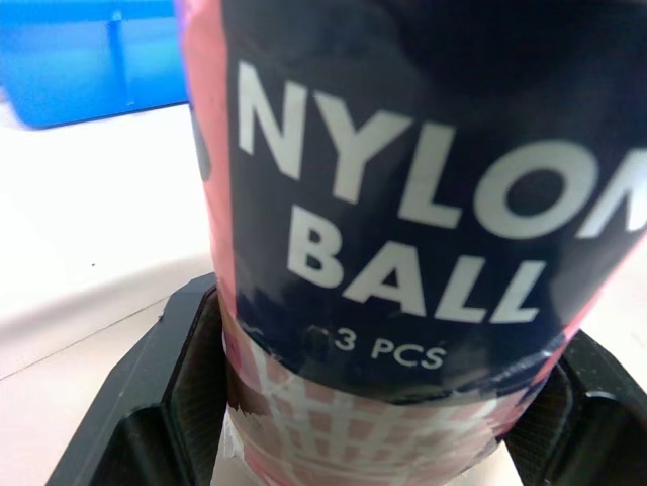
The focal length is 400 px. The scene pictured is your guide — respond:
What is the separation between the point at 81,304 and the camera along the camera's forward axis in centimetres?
13.3

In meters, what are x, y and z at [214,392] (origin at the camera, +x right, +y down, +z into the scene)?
(-0.020, 0.027, 0.070)

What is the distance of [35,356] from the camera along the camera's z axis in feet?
0.379

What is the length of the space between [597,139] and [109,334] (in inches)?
5.29

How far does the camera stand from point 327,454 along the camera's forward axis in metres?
0.064

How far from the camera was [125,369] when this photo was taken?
0.061 meters

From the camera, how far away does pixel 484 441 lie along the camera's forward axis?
65mm

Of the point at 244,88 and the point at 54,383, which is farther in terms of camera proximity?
the point at 54,383

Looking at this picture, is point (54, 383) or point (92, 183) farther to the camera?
point (92, 183)

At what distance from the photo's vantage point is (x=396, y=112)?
4.1cm

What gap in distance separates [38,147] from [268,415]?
0.225 metres

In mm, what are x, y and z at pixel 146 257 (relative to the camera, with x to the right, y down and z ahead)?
(-71, 7, 154)

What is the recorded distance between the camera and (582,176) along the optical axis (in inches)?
1.68

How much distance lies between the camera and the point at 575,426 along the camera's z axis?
61mm

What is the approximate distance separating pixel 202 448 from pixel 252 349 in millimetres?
21

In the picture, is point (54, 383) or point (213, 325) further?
point (54, 383)

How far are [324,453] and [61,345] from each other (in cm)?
9.8

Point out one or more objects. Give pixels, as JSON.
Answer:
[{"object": "tube", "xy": [404, 203]}]
